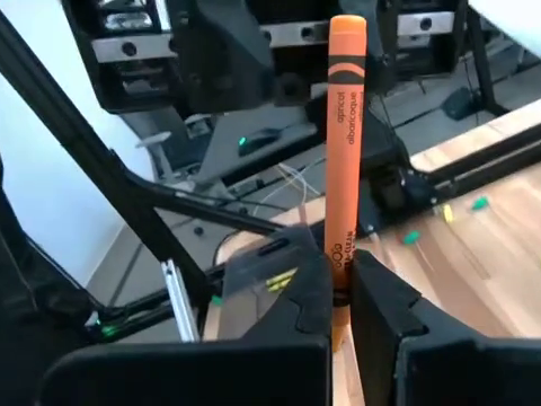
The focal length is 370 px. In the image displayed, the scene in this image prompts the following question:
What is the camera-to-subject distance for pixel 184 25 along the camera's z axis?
0.487ft

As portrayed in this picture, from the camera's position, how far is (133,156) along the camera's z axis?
2893 mm

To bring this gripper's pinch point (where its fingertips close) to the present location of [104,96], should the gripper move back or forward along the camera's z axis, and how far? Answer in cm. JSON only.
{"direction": "forward", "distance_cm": 7.1}

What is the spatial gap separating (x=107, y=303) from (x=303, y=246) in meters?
2.578

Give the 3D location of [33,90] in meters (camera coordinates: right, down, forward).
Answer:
(-0.289, -0.138, 0.481)

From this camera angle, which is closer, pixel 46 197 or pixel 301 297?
pixel 301 297

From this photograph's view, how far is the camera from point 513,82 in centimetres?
256.4

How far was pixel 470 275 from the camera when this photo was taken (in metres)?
0.428

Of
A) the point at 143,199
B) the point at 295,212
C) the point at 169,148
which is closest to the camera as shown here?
the point at 143,199

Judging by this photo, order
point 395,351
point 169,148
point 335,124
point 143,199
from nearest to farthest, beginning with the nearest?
point 395,351, point 335,124, point 143,199, point 169,148

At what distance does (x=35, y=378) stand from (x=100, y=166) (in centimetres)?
41.0

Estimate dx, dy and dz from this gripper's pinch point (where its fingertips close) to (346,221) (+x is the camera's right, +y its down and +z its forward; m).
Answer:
(-0.003, -0.014, -0.014)

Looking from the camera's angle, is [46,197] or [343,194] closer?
[343,194]

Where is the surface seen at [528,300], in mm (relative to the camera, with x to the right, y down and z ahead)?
(280, 106, 365)

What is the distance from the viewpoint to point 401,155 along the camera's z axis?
1.713 ft

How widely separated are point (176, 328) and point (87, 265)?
2.963m

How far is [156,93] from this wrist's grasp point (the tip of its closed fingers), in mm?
137

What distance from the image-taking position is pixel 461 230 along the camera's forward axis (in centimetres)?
49.5

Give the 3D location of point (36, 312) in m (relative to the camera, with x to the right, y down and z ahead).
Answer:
(-0.380, 0.180, 0.640)

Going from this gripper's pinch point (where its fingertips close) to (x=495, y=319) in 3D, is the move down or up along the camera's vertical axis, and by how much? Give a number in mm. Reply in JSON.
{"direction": "down", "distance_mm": 108}

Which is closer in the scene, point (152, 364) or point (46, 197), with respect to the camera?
point (152, 364)

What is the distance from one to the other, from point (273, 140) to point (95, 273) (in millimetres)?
2838

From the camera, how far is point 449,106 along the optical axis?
2.656 metres

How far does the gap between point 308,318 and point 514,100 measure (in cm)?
294.9

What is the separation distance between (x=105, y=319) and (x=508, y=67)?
3.252 metres

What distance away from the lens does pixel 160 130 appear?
2.741 meters

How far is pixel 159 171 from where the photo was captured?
279.5 cm
